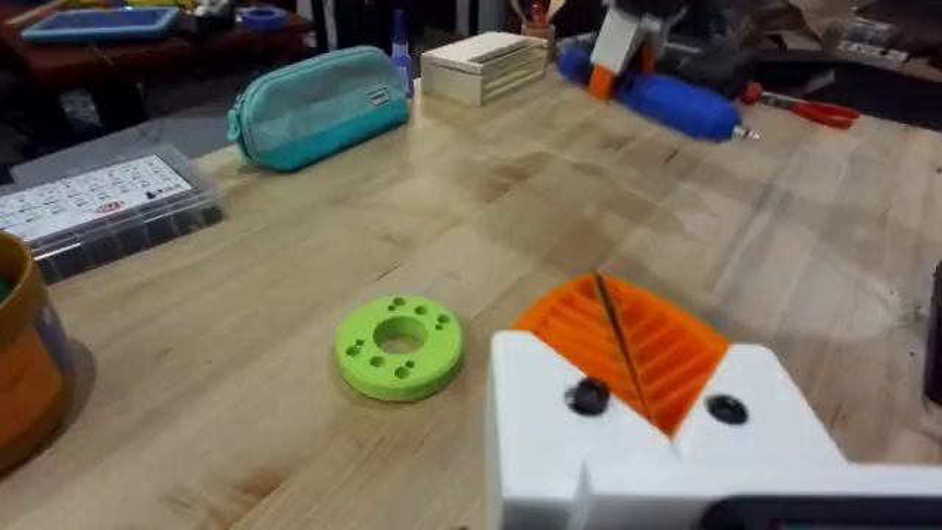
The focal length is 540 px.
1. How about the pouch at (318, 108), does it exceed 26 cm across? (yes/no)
no
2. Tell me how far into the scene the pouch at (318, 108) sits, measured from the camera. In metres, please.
It's roughly 0.619 m from the lens.
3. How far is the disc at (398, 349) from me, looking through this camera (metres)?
It's roughly 0.388 m from the lens.
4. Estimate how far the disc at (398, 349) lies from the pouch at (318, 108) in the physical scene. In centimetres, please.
Estimated: 35.7 cm.
